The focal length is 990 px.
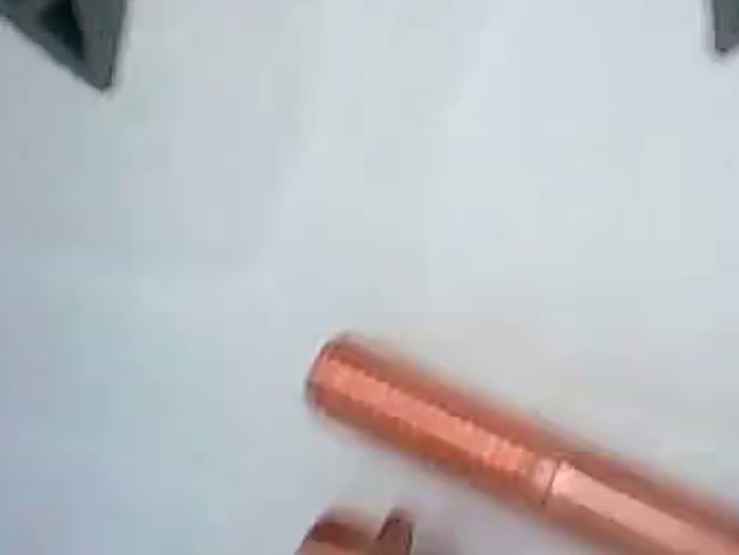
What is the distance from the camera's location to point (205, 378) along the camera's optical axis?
0.647 ft

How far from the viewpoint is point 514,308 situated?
19.8cm

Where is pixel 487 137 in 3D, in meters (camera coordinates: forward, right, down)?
(0.195, 0.023, -0.028)

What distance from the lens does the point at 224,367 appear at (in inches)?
7.77

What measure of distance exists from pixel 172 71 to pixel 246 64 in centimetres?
1.4

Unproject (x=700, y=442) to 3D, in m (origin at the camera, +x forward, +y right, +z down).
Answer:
(0.203, 0.067, 0.033)

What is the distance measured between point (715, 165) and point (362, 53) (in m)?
0.073

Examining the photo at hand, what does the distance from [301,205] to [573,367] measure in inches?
2.50

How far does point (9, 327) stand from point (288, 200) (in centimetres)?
6.0

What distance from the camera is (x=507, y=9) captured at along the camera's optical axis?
0.192 meters

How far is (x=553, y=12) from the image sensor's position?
0.192 m

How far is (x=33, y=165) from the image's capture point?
19.0 centimetres

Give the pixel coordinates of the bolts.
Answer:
(628, 516)

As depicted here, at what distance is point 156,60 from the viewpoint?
18.9cm

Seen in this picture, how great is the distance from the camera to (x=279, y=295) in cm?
19.6
